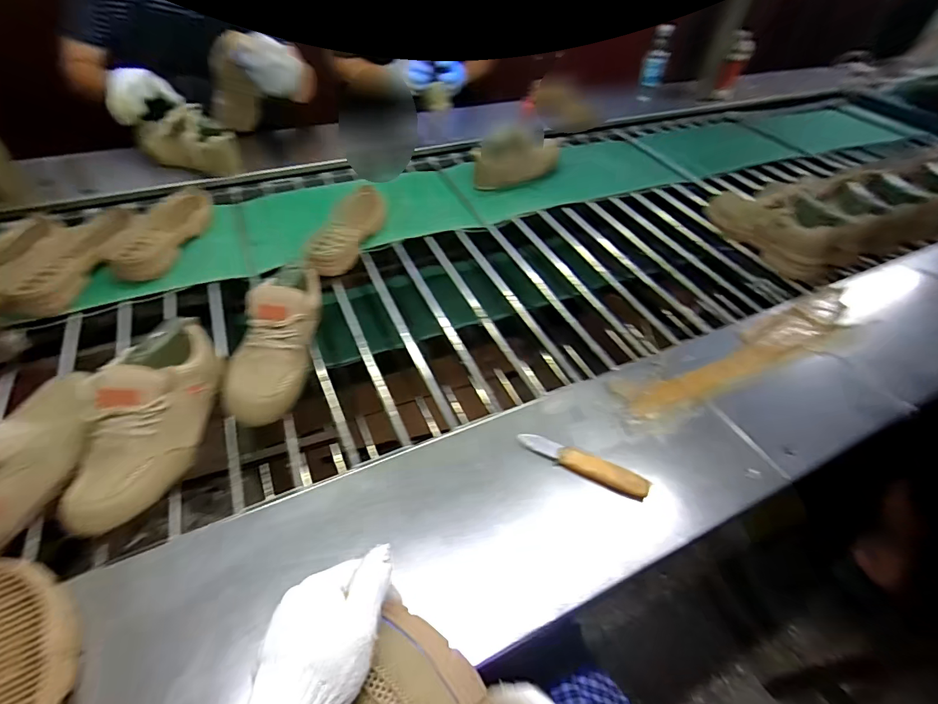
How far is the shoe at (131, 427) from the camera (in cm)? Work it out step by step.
Opposite edges: (172, 318), (114, 529)
True span parallel to the image plane ≈ 26.4 cm
Span in pixels = √((172 − 114)² + (529 − 318)²) = 219 px
Focal length ≈ 440 px
Depth = focal length × true span ÷ span in pixels = 440 × 26.4 ÷ 219 = 53.0 cm
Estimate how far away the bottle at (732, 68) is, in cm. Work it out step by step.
Opposite edges: (750, 30), (719, 99)
True span parallel to the image plane ≈ 25.7 cm
Span in pixels = √((750 − 719)² + (99 − 30)²) = 76 px
Depth = focal length × true span ÷ span in pixels = 440 × 25.7 ÷ 76 = 148.8 cm
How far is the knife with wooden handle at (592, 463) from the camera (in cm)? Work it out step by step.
Opposite edges: (518, 434), (649, 492)
True span parallel to the image plane ≈ 17.5 cm
Span in pixels = √((649 − 518)² + (492 − 434)²) = 143 px
Depth = focal length × true span ÷ span in pixels = 440 × 17.5 ÷ 143 = 53.8 cm
